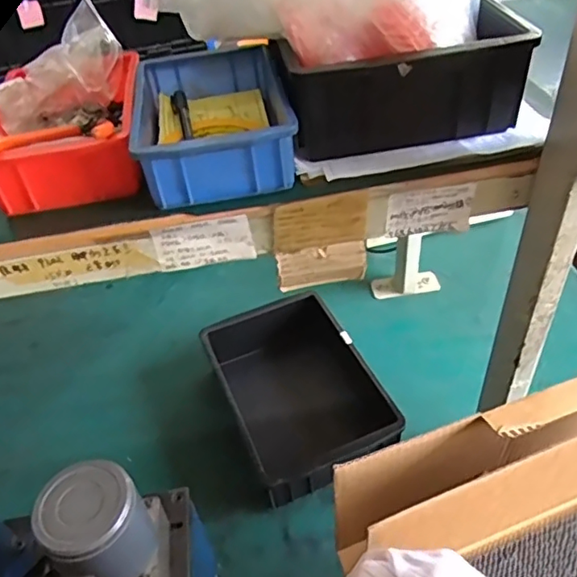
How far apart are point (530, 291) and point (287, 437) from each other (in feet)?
1.380

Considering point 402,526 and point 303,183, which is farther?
point 303,183

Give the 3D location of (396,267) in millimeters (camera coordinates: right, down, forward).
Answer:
(199, -39, 1043)

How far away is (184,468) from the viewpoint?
780 millimetres

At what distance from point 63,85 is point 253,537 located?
1.881ft

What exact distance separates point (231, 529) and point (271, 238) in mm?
429

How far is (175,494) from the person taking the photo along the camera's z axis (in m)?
0.563

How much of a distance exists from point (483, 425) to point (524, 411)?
0.031 meters

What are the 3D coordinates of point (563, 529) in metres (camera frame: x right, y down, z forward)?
(0.241, 0.210, 0.497)

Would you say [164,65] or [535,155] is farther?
[164,65]

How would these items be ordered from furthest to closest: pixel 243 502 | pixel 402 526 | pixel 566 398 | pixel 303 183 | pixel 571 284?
pixel 571 284
pixel 243 502
pixel 303 183
pixel 566 398
pixel 402 526

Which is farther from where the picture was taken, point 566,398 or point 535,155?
point 535,155

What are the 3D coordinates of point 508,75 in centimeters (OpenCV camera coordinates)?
(17.9, -17.3, 46.1)

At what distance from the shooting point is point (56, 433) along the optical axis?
866mm

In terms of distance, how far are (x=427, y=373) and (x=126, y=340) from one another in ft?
1.682

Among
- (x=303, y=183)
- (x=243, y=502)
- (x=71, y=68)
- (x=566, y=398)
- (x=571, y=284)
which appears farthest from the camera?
(x=571, y=284)

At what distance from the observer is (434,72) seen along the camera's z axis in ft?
1.457

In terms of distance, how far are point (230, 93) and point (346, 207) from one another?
206 mm

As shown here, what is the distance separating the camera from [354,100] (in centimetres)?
47.4

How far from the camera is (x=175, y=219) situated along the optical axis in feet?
1.560

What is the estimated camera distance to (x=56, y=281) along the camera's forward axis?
19.64 inches

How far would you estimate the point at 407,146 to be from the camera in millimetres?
503

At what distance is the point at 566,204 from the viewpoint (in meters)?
0.466
